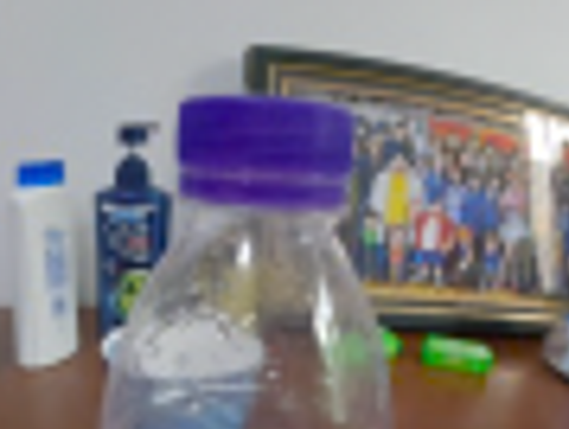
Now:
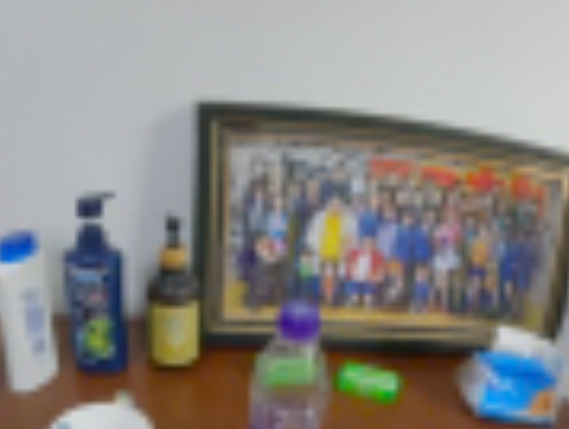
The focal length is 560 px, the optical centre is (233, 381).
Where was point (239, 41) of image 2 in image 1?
out of view
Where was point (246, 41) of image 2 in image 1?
out of view
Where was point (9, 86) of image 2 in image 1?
[33, 33]
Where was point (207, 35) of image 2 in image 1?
out of view
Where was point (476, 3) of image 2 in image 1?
out of view
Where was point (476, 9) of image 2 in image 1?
out of view
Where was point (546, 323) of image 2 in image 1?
out of view
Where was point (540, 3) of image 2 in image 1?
out of view
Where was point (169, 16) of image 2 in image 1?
out of view
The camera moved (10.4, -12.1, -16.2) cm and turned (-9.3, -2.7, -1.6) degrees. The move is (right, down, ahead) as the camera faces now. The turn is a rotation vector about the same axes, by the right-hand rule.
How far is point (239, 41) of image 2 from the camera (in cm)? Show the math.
Same point in image 1: out of view, so can't triangulate
Estimated depth ~ 66.1 cm
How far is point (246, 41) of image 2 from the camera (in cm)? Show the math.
Same point in image 1: out of view, so can't triangulate
Estimated depth ~ 66.1 cm
